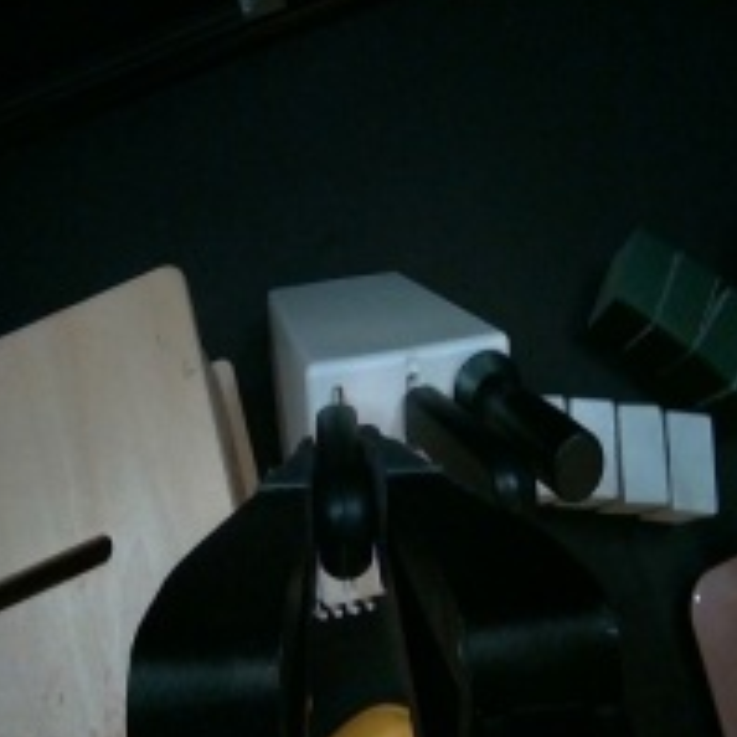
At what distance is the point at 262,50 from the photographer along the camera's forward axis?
0.372 metres

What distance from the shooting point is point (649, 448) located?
293mm

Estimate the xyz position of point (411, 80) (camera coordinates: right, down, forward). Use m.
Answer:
(0.027, -0.136, 0.370)

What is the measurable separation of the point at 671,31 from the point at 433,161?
16.8 centimetres

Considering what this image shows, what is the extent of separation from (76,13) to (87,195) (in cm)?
7.8

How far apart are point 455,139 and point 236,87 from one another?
14.1cm

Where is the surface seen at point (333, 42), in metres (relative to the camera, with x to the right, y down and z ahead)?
(-0.023, -0.158, 0.375)

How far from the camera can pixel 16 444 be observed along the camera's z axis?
0.208 meters

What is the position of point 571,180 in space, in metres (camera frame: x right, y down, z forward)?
(0.121, -0.085, 0.358)

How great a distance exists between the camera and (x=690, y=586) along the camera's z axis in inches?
12.31

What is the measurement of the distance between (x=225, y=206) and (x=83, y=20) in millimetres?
114

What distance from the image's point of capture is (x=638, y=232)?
12.63 inches

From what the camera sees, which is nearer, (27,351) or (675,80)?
(27,351)

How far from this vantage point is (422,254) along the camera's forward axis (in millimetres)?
346

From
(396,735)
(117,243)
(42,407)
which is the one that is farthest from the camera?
(117,243)

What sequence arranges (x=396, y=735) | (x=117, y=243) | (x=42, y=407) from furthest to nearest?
(x=117, y=243) → (x=396, y=735) → (x=42, y=407)

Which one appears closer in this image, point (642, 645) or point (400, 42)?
point (642, 645)

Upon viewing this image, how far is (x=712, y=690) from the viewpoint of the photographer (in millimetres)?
296

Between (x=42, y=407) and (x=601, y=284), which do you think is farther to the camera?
(x=601, y=284)

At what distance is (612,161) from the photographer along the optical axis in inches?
14.23

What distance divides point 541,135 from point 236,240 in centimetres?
19.2

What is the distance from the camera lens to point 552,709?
0.239 feet

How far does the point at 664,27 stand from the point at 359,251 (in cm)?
22.6
